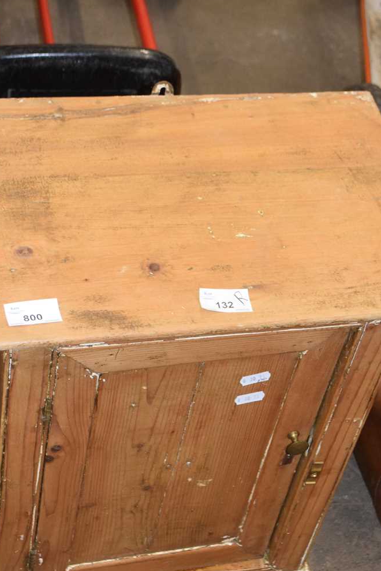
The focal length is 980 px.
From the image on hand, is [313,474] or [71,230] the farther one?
[313,474]

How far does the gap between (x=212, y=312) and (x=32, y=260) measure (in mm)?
241

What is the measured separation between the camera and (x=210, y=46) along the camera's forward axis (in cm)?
320

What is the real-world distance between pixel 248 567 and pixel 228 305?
2.54ft

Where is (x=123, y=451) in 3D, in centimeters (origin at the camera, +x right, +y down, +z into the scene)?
(-10, 25, 149)

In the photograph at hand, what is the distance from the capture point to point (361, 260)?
1359mm

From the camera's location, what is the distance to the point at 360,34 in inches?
132

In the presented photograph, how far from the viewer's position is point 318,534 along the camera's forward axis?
2.04 metres

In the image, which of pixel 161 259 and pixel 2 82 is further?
pixel 2 82

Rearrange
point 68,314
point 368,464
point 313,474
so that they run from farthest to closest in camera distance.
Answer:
point 368,464 > point 313,474 > point 68,314

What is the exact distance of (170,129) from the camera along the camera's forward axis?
58.5 inches

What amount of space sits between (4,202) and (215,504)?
0.67m

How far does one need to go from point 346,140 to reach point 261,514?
2.20 feet

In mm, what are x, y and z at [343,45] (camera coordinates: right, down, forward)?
(508, -795, 3282)

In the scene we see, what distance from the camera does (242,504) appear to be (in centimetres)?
169

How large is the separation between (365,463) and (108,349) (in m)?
0.99

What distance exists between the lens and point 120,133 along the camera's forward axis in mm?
1465

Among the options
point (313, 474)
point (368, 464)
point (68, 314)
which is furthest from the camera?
point (368, 464)

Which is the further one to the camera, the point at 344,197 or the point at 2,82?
the point at 2,82

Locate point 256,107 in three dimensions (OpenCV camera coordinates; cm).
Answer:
(10, -28, 155)

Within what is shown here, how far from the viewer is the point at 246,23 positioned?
3.31 m

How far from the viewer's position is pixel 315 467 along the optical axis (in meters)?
1.61

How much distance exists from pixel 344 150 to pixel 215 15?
1.96 meters
